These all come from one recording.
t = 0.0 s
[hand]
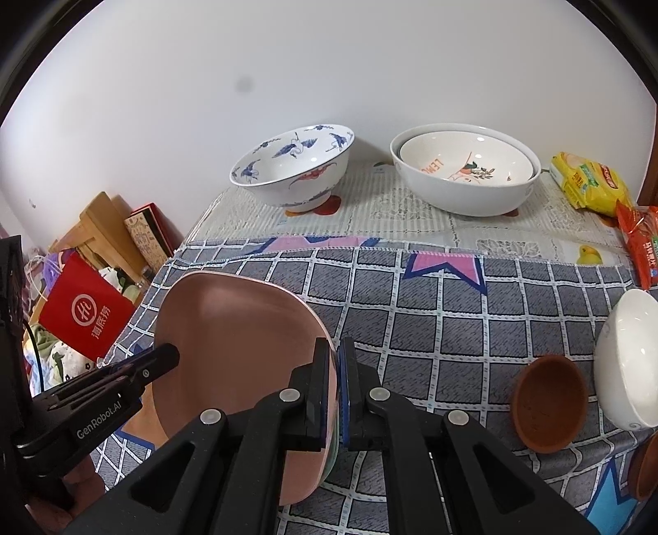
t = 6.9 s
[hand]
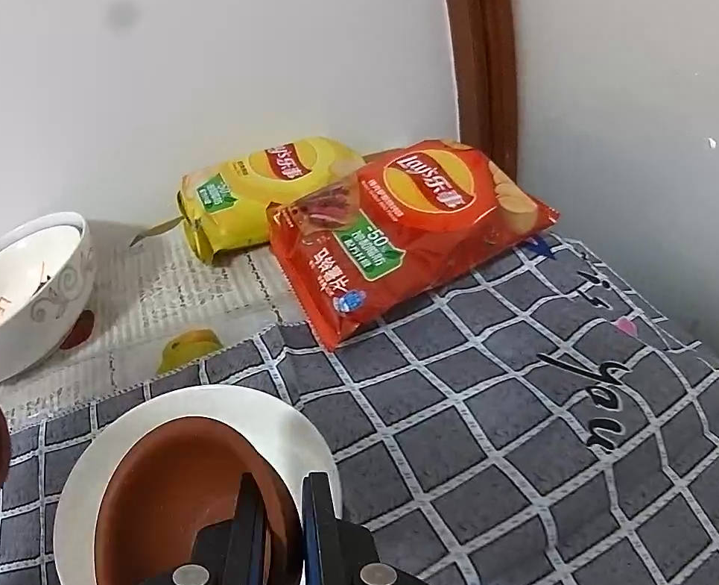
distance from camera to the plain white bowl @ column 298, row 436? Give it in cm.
It's 17.9 centimeters away.
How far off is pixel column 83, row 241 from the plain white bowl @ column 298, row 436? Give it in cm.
Roughly 25.4 centimeters in a straight line.
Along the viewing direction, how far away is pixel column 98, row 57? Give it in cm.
Its depth is about 34.6 centimeters.
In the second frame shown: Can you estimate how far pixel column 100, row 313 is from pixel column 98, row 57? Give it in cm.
Around 25.0 centimeters, point to point.
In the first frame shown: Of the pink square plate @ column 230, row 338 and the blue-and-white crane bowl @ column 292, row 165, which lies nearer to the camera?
The nearer one is the pink square plate.
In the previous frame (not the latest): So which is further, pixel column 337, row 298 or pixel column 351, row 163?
Pixel column 351, row 163 is more distant.
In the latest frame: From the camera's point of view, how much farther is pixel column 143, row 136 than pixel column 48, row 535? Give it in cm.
by 21.6 centimeters
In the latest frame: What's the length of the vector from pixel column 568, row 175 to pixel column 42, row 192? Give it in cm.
About 55.8 centimeters.
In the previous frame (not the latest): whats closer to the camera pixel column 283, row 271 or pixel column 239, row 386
I'd say pixel column 239, row 386.
